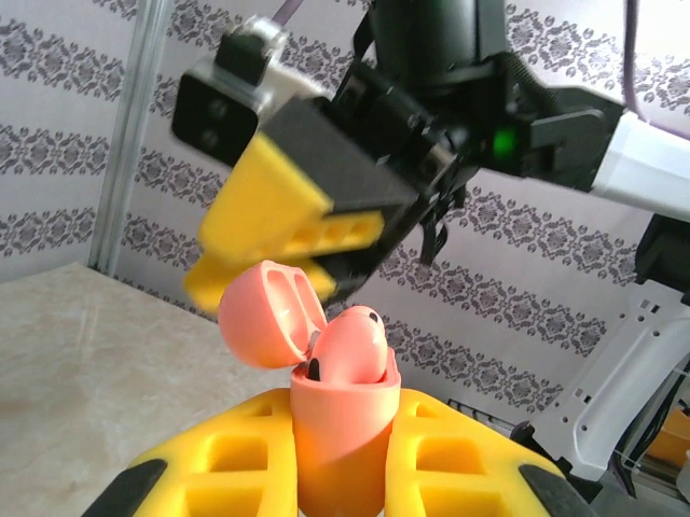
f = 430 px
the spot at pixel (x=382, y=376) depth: 8 cm
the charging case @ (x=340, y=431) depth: 7 cm
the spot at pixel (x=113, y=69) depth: 71 cm
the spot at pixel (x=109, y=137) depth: 76 cm
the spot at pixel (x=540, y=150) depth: 23 cm
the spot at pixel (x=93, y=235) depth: 82 cm
